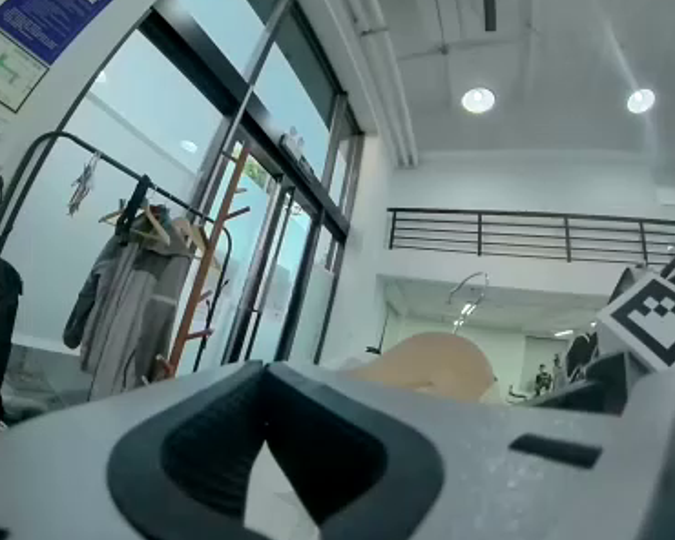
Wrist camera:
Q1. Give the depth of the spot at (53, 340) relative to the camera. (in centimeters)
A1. about 87.1cm

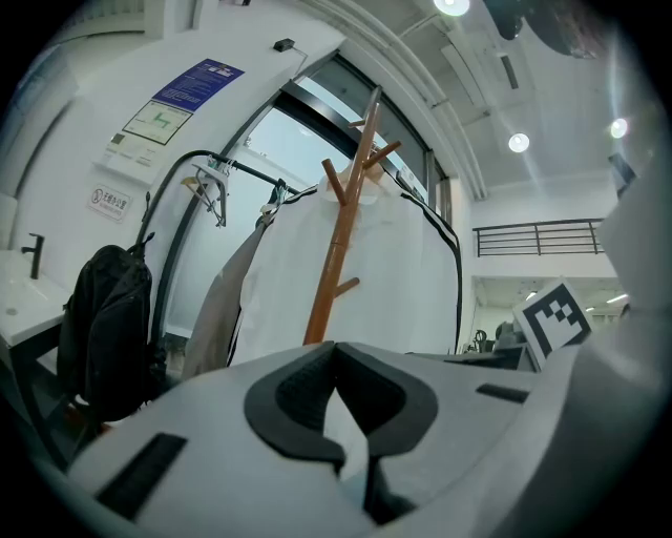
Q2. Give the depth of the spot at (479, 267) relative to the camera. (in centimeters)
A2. about 298.8cm

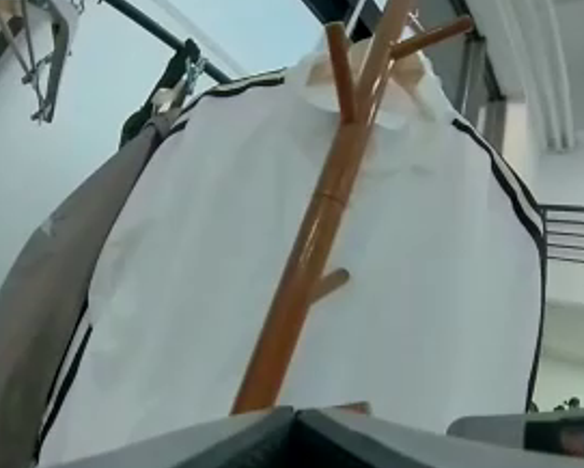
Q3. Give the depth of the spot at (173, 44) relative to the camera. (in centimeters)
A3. about 60.3cm

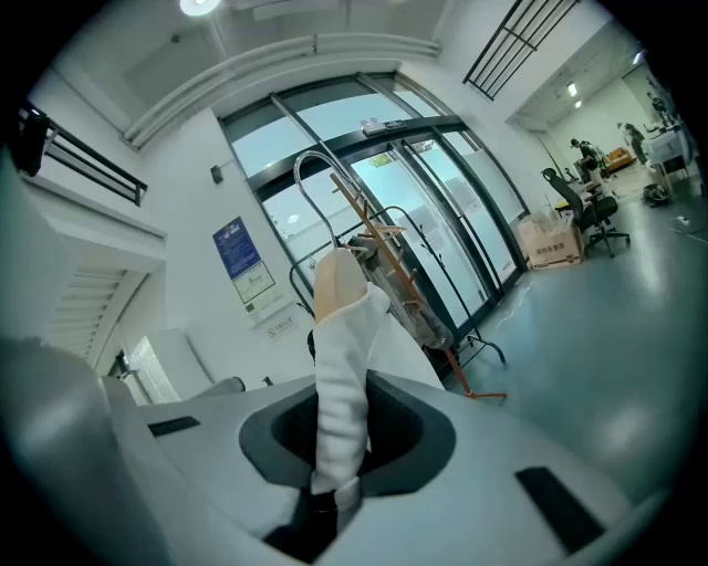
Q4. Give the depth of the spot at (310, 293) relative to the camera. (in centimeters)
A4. about 143.9cm

